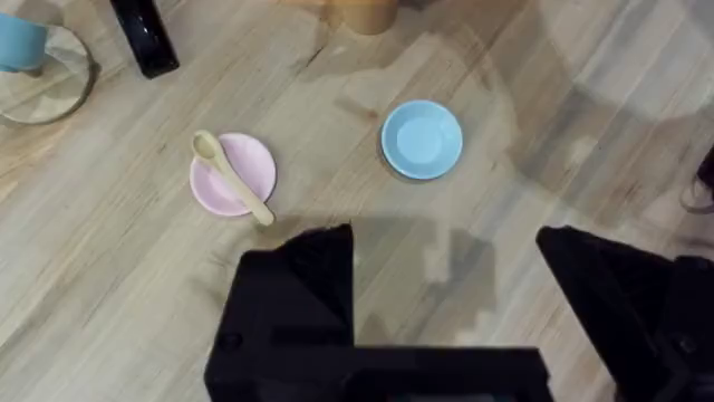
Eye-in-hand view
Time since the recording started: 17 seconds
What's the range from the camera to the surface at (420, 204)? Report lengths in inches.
15.6 in
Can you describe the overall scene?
A wooden surface is seen from above, with a pink dish that has a wooden spoon resting on it and a light blue dish nearby. Black gripper parts fill much of the lower edge, and a few other objects are partly visible around the borders.
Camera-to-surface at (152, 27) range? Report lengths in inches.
14.9 in
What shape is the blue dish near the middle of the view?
The blue dish is round.
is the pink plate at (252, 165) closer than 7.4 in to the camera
no
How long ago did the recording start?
The recording started 17 seconds ago.
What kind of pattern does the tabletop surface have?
Wood grain
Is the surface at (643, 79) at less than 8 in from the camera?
no
